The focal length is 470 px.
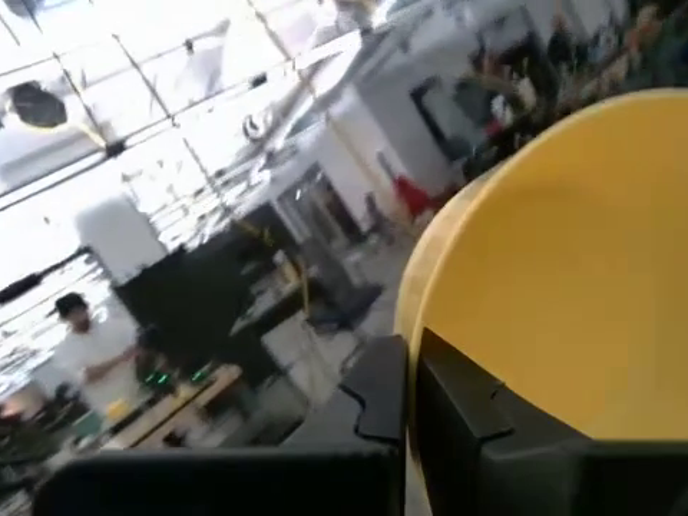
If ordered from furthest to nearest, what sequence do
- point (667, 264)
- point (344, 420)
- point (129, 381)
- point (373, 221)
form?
point (373, 221) > point (129, 381) > point (667, 264) > point (344, 420)

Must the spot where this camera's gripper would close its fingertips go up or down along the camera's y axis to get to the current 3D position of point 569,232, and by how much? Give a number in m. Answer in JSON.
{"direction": "up", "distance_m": 0.028}

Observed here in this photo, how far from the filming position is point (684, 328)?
0.463ft

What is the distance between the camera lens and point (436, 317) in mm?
128

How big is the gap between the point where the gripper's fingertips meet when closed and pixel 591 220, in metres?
0.073

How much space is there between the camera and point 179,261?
10.169 feet

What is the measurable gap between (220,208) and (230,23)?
5.139ft

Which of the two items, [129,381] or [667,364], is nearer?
[667,364]

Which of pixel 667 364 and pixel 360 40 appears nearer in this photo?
pixel 667 364

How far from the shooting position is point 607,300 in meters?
0.144

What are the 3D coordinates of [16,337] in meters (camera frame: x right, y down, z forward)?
(-2.153, 0.524, 3.074)

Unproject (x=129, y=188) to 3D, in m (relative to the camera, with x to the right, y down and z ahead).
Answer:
(-1.580, -0.513, 3.458)

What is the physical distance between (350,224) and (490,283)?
3744 millimetres

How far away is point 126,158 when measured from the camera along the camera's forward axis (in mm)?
3497

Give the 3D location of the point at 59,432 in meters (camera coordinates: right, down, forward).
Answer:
(-1.804, 1.105, 2.951)

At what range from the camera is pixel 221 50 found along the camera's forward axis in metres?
3.801

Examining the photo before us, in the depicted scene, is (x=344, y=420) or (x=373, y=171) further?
(x=373, y=171)

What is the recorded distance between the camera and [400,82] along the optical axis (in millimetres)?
4161

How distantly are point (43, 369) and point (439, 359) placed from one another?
142.24 inches

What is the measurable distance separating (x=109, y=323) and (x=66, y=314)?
0.281 m

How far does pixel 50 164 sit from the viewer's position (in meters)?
3.351

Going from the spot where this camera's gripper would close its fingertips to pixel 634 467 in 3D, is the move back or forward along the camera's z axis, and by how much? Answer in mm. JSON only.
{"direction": "back", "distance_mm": 75}

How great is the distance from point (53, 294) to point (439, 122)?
11.017 ft

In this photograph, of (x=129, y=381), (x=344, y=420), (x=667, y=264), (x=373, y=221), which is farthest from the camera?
(x=373, y=221)

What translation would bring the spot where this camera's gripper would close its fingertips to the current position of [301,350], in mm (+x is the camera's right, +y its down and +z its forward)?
(-299, 609, 3054)

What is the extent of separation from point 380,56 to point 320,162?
1.149 metres

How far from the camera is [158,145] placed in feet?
11.709
